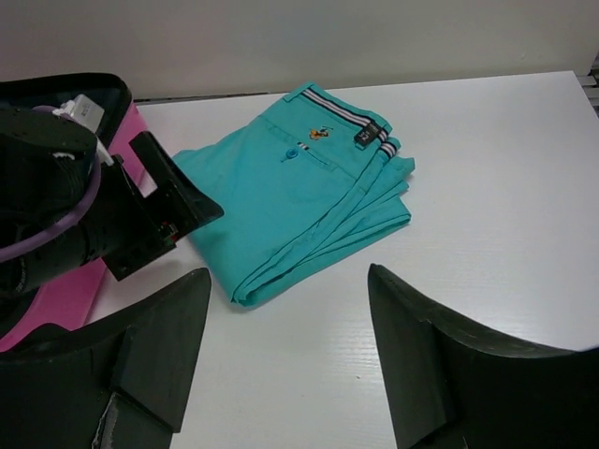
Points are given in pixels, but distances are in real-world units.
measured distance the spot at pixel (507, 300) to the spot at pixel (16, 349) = 48 cm.
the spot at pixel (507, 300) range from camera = 37 cm.
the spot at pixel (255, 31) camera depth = 57 cm.
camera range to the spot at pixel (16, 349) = 34 cm.
